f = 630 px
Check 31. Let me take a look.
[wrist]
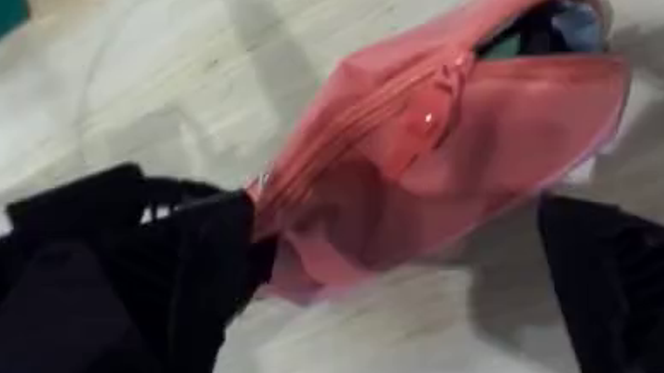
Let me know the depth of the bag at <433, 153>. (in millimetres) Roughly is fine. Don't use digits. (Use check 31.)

two hundred sixty-one millimetres

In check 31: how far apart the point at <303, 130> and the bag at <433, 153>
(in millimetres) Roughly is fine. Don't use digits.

fifty-seven millimetres

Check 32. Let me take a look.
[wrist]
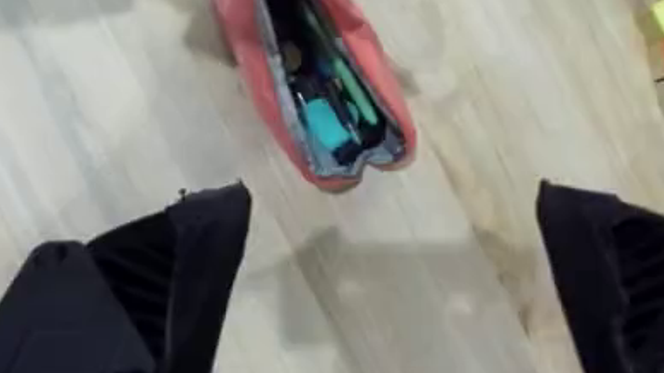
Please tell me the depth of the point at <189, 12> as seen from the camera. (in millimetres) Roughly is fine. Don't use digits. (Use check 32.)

five hundred three millimetres

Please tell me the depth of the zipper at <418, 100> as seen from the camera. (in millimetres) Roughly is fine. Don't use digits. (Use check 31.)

two hundred forty-eight millimetres

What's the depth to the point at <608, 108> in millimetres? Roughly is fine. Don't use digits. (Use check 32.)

five hundred two millimetres

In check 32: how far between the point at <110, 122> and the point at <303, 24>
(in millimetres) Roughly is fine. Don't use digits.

one hundred sixty-nine millimetres

